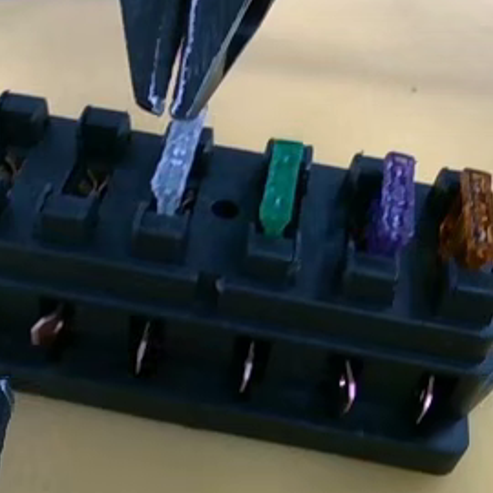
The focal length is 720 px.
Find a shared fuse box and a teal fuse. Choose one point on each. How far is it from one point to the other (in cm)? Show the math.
Shared fuse box: at (302, 304), depth: about 11.2 cm
Teal fuse: at (278, 207), depth: about 11.1 cm
Gap in the image plane: about 1.5 cm
Depth gap = 11.2 - 11.1 = 0.1 cm
Total distance = sqrt(gap in the image plane^2 + depth gap^2) = sqrt(1.5^2 + 0.1^2) = 1.5 cm
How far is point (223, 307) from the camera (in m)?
0.115
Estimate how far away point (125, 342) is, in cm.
12.3
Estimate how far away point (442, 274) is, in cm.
11.4
